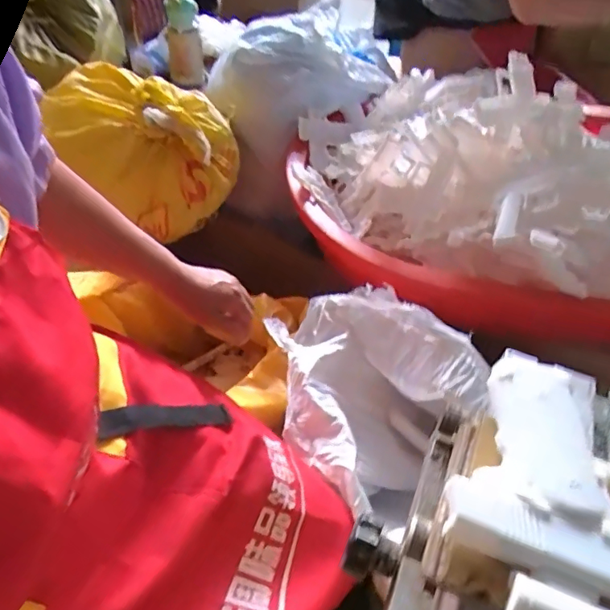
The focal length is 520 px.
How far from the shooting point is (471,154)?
87.5 cm

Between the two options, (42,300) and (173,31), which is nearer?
(42,300)

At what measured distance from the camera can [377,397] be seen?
2.573ft

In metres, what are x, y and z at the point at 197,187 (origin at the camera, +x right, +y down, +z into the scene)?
(-0.194, -0.213, 0.943)

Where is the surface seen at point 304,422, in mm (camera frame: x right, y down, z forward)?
(-1, 148, 661)

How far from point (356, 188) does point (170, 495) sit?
0.649 metres

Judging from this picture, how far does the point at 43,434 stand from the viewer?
256 mm

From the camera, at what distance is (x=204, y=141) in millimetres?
900

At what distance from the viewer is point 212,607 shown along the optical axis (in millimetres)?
463

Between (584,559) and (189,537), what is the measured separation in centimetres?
34.0

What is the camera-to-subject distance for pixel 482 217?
2.607 feet

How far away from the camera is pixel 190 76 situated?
135.8 centimetres

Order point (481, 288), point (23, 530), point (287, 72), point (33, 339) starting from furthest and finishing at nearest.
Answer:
point (287, 72)
point (481, 288)
point (33, 339)
point (23, 530)

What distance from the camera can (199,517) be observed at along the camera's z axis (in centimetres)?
47.1

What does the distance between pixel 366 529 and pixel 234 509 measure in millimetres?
215

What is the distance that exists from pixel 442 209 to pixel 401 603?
25.85 inches

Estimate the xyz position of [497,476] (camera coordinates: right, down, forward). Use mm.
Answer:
(91, 81, 246)

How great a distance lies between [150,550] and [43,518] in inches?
8.67

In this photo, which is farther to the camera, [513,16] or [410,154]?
[513,16]

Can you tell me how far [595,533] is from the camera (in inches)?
9.01

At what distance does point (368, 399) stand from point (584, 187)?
46.6 centimetres

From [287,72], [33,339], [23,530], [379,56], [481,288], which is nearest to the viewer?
[23,530]

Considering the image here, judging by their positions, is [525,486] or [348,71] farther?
[348,71]
